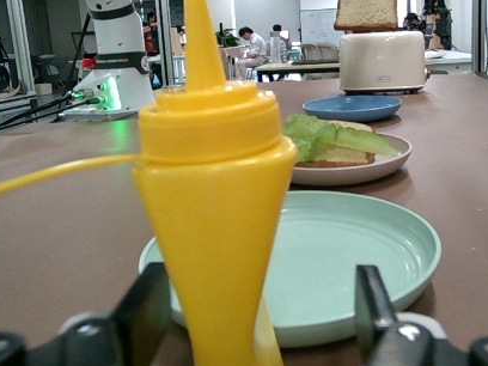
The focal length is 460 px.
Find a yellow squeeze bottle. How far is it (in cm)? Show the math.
Position in the image: (212, 174)
Endpoints: (139, 189), (286, 192)
Apparent size = sqrt((286 - 139)**2 + (192 - 189)**2) = 147 px
True size ~ 3.7 cm
Depth = focal length * true size / apparent size = 460 * 3.7 / 147 = 11.6 cm
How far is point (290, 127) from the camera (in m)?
0.611
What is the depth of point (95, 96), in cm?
108.9
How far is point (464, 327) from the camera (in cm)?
25.3
